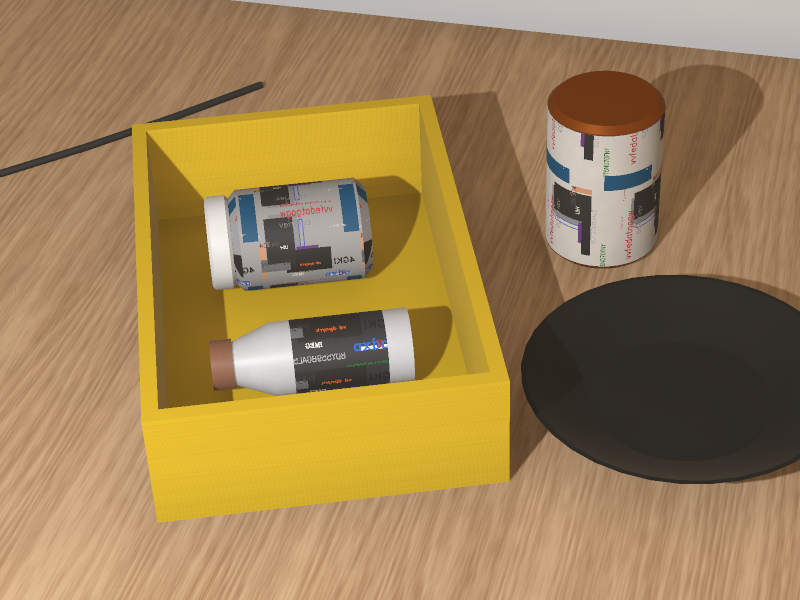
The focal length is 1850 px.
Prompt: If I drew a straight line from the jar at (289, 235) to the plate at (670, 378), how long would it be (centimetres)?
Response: 25.1

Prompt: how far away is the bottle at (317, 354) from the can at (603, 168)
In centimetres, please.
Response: 22.0

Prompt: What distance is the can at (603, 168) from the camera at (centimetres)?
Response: 115.7

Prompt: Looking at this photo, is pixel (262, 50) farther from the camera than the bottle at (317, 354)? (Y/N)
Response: Y

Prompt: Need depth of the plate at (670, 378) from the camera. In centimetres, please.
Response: 111.5

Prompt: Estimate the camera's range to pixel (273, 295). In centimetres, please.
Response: 119.4

